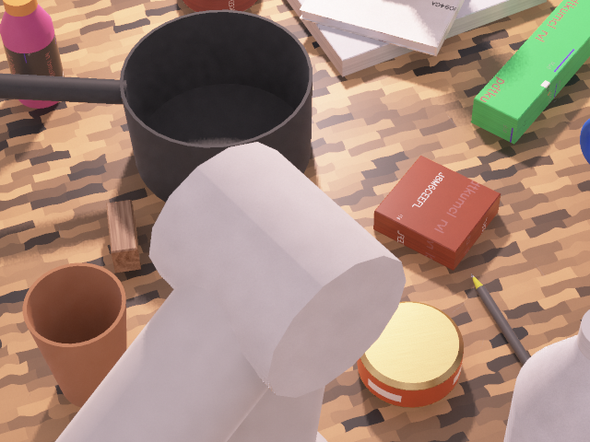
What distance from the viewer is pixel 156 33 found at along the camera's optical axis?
1.222 metres

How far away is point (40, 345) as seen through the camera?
1.011 m

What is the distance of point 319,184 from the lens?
4.019 feet

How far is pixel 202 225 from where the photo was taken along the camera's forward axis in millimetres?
672

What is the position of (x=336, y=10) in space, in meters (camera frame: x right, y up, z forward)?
(0.041, 0.207, 1.318)

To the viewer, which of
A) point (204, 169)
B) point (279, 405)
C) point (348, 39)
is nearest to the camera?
point (204, 169)

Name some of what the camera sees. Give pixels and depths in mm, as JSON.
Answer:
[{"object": "block", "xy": [123, 236], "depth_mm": 1154}, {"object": "can", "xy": [414, 357], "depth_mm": 1065}]

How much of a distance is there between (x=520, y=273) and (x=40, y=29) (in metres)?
0.485

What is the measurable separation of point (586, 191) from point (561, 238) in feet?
0.202

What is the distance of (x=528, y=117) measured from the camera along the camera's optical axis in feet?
4.090

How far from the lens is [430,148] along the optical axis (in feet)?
4.099

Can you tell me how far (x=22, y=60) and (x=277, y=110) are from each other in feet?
0.795

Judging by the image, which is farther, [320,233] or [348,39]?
[348,39]

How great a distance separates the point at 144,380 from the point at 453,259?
0.523 m

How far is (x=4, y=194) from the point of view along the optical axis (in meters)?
1.226

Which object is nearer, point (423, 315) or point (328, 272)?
point (328, 272)

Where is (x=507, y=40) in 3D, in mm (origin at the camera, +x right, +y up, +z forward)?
(211, 180, 1337)

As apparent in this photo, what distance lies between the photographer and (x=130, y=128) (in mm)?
1182
